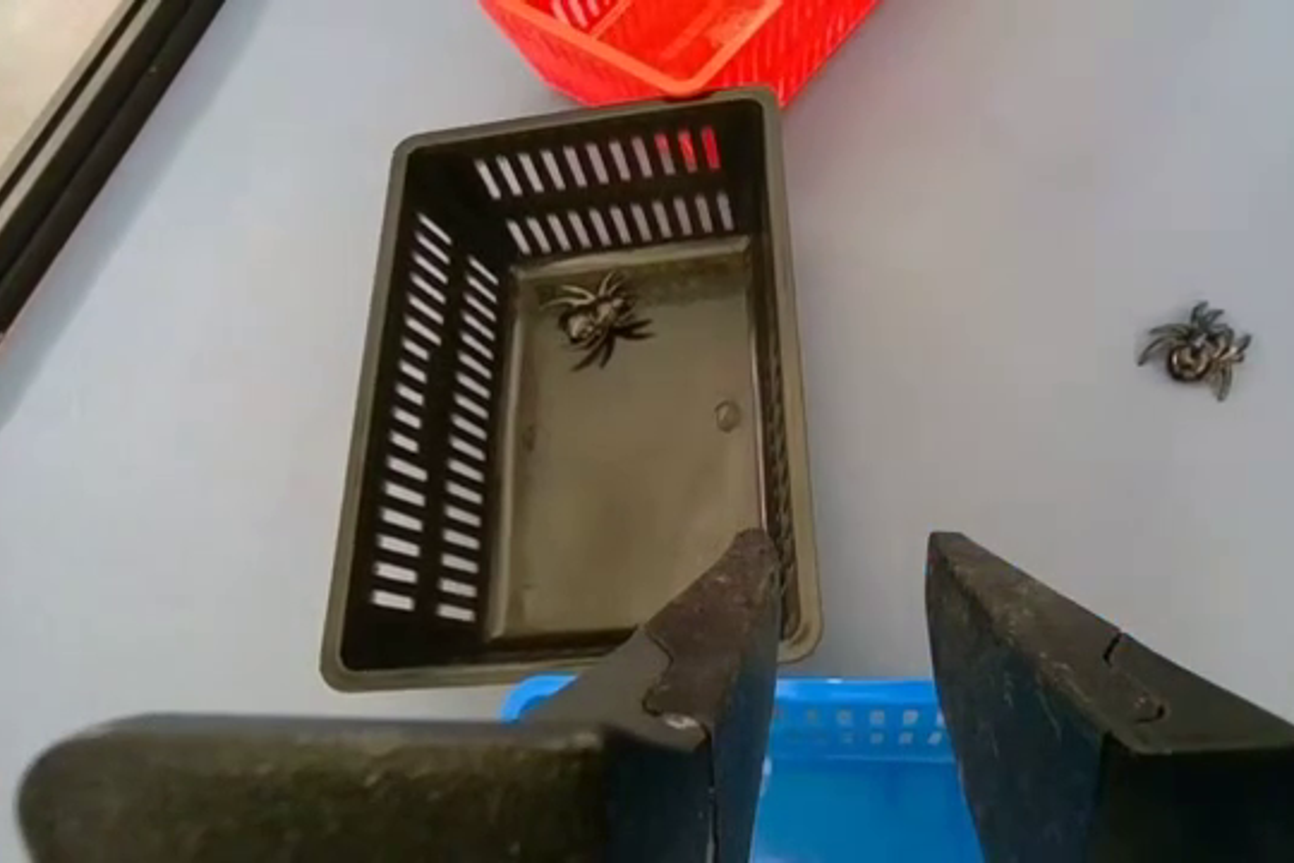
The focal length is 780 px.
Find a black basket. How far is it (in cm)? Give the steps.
Location: (415, 518)
Edges: (358, 408), (798, 373)
Span in pixels = √((798 − 358)² + (408 − 373)²) = 441 px
Real span ≈ 11.2 cm
Depth = focal length × real span ÷ span in pixels = 780 × 11.2 ÷ 441 = 19.8 cm
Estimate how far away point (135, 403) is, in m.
0.27
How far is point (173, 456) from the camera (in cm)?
26.3
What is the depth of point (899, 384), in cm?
23.7
